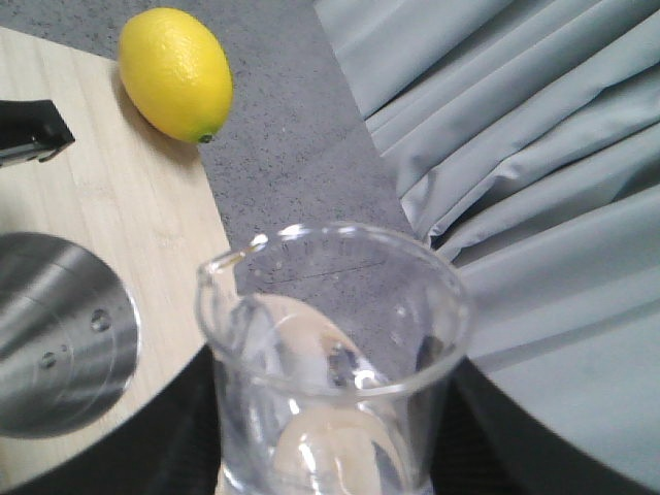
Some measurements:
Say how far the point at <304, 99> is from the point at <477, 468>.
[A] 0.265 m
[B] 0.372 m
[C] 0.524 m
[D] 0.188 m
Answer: [C]
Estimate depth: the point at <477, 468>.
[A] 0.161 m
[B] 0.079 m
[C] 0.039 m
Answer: [B]
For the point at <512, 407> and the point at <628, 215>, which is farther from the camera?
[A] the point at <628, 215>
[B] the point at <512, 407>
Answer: [A]
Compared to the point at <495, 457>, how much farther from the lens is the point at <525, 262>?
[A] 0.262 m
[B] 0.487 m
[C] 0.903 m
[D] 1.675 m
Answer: [B]
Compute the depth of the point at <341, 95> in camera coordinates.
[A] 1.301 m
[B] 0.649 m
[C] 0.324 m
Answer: [B]
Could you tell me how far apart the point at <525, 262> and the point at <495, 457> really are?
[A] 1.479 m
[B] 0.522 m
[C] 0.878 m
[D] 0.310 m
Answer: [B]
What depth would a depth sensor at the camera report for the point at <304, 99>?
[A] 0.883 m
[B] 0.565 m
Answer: [B]
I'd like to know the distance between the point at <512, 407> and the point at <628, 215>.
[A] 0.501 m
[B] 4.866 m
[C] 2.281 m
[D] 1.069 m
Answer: [A]
